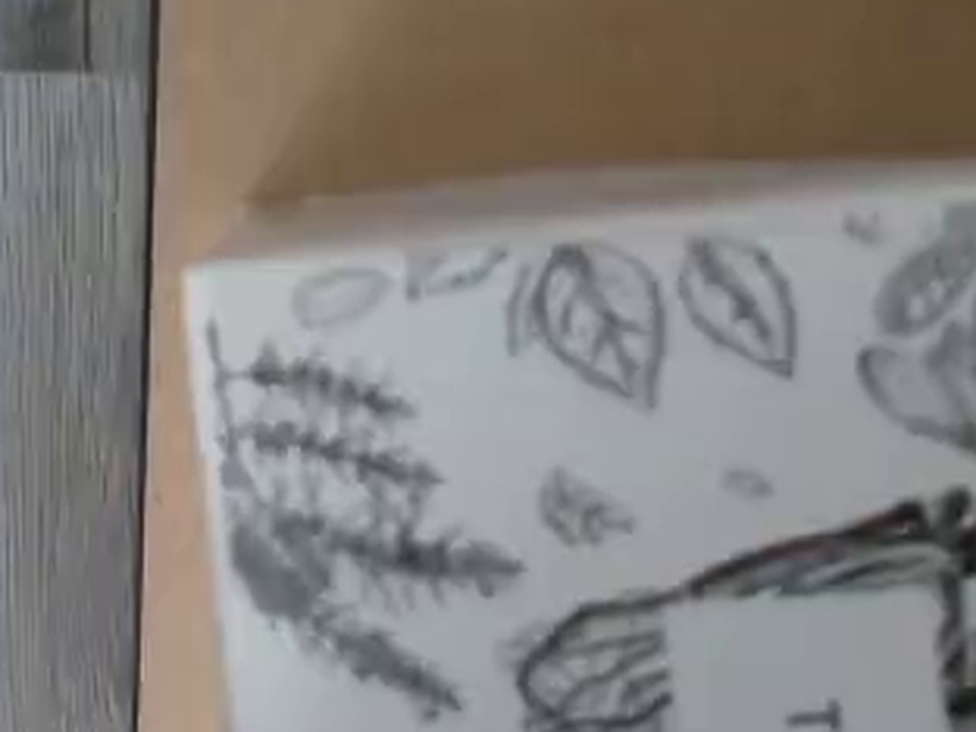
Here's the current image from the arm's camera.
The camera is 28.9 centimetres above the work surface.
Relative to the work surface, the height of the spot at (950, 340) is 18.4 centimetres.
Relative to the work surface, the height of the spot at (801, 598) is 18.4 centimetres.
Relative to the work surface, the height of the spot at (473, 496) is 18.2 centimetres.
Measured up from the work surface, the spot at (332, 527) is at 18.1 centimetres.
